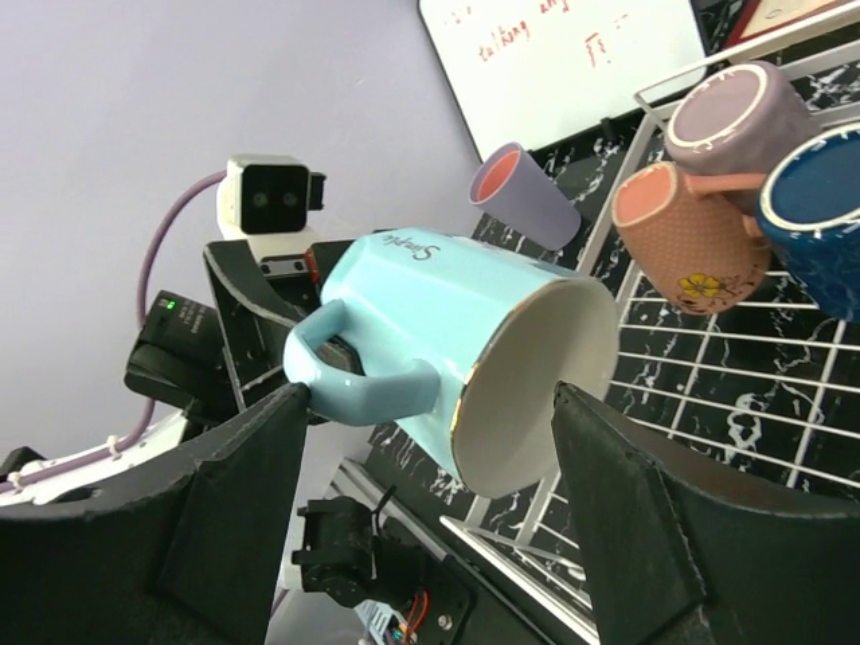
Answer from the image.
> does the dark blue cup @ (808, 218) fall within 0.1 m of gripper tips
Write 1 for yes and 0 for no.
0
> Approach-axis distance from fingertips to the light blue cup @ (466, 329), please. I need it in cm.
The light blue cup @ (466, 329): 2.3 cm.
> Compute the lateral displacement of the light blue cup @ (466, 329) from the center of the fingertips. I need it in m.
Something like 0.012 m right.
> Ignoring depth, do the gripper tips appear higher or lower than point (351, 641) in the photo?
The gripper tips are higher in the photo.
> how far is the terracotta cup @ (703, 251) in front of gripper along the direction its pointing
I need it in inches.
It's 7.3 in.
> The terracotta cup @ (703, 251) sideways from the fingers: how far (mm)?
From here, 184 mm right.
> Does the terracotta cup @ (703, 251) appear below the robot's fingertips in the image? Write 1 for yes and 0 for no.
0.
